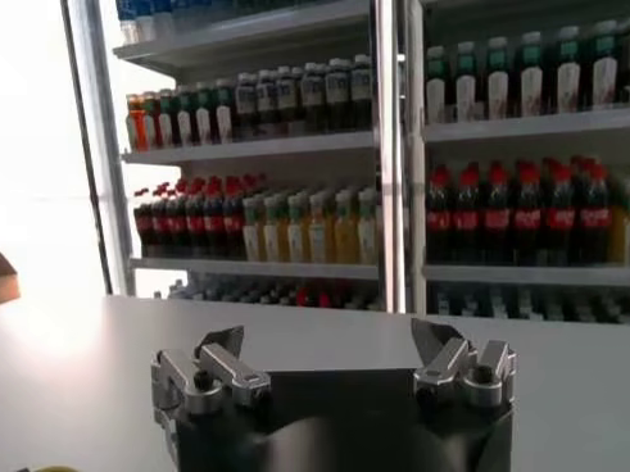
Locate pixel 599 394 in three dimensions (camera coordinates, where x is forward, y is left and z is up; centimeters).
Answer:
(40.9, -27.9, -15.5)

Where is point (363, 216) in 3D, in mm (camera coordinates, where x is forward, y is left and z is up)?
(1174, -134, 54)

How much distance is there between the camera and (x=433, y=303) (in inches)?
49.84

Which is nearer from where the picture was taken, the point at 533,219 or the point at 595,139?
the point at 533,219

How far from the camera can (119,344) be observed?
0.612 metres

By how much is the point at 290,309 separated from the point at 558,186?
0.718m

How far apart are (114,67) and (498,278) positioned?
2054mm

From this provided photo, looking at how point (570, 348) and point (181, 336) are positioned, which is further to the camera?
point (181, 336)

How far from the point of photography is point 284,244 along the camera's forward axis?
1276mm

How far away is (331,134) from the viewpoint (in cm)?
117.1

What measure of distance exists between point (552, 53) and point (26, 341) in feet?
3.955

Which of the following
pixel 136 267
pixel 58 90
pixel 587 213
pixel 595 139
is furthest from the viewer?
pixel 58 90

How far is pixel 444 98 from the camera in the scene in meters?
1.085

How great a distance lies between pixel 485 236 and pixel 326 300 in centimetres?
48.5

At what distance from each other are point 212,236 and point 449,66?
0.843m

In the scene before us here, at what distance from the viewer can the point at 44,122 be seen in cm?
239.9

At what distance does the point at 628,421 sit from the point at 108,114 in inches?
93.57

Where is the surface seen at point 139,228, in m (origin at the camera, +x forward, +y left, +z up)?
(1.462, 0.603, 0.024)

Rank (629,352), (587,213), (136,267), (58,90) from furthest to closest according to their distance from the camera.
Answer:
(58,90)
(136,267)
(587,213)
(629,352)

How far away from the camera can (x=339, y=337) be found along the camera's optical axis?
22.76 inches

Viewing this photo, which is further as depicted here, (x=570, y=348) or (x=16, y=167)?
(x=16, y=167)

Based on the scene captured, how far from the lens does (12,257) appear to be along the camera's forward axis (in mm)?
2737

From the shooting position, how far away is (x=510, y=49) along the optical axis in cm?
103.3
